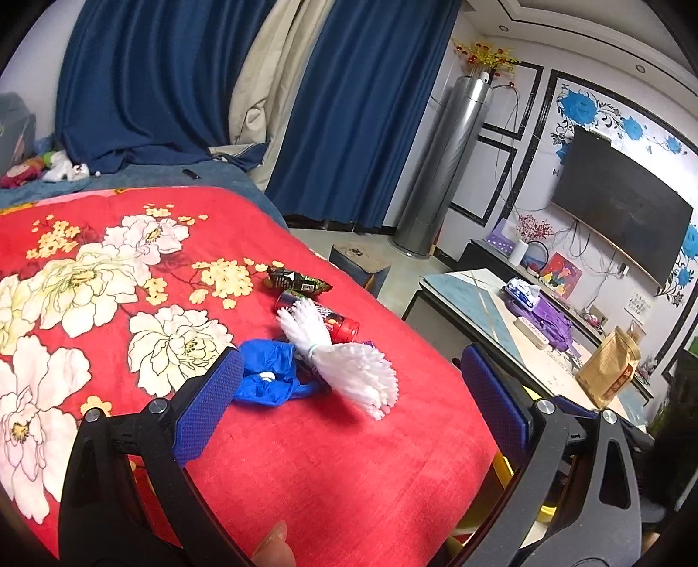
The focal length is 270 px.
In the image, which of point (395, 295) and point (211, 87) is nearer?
point (211, 87)

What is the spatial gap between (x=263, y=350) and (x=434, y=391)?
0.605 feet

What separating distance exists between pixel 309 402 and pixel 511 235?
228.3 centimetres

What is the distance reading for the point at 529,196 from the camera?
71.98 inches

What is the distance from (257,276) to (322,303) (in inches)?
3.60

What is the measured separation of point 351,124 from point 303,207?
0.73 m

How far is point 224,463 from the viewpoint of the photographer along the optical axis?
0.435 ft

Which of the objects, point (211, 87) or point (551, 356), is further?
point (211, 87)

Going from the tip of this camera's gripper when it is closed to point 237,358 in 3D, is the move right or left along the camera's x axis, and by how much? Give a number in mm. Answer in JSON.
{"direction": "left", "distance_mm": 46}

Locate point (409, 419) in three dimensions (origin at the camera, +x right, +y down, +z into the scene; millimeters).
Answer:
(57, 131, 220)

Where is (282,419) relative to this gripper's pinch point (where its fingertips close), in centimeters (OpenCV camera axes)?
(-5.1, 7.4, 5.2)

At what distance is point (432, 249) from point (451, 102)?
4.816 feet

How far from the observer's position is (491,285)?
1.14 metres

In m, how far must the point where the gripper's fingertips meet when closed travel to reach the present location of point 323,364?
0.07

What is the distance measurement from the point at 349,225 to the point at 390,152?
732 mm

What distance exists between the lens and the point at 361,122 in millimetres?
1757

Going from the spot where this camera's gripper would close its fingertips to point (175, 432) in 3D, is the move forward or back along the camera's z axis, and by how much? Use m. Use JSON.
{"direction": "back", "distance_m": 0.076}

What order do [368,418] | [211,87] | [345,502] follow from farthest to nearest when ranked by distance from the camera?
1. [211,87]
2. [368,418]
3. [345,502]

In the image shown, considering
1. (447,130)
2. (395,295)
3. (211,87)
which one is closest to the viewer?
(211,87)

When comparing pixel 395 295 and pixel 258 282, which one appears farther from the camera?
pixel 395 295

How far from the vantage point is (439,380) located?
28.1 cm

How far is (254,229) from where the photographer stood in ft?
1.45

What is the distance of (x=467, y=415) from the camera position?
242mm

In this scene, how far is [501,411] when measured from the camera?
7.0 cm

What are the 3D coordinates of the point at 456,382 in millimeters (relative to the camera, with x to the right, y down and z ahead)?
(129, 125, 287)

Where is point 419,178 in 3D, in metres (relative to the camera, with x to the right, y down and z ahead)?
(0.642, -0.902, 2.272)

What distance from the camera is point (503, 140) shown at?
1906 millimetres
